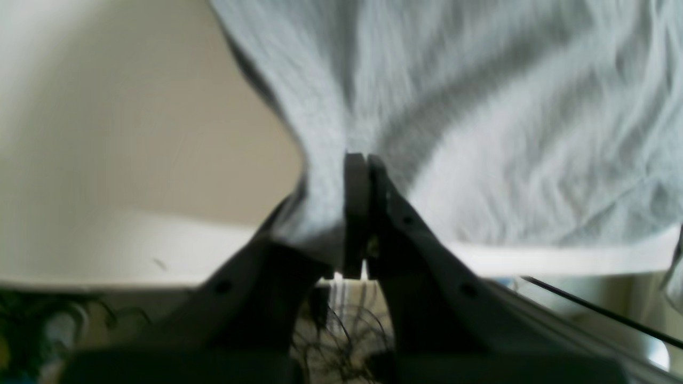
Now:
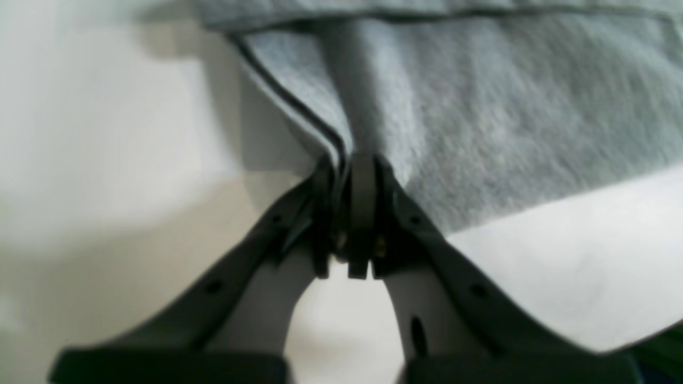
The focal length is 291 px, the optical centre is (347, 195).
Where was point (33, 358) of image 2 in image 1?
out of view
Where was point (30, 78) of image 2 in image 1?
out of view
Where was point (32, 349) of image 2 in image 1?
out of view
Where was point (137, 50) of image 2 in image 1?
out of view
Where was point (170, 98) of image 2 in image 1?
out of view
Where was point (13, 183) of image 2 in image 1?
out of view
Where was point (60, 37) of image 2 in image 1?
out of view
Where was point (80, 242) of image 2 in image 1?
out of view
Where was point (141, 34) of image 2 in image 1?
out of view
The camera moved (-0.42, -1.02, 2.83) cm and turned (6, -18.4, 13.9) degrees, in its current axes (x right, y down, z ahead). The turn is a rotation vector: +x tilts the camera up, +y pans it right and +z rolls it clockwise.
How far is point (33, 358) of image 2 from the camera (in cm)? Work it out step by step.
Same point in image 1: out of view, so can't triangulate
Depth by eye ≈ 11.7 cm
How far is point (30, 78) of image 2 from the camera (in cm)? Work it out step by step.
Same point in image 1: out of view, so can't triangulate
Depth by eye ≈ 11.5 cm
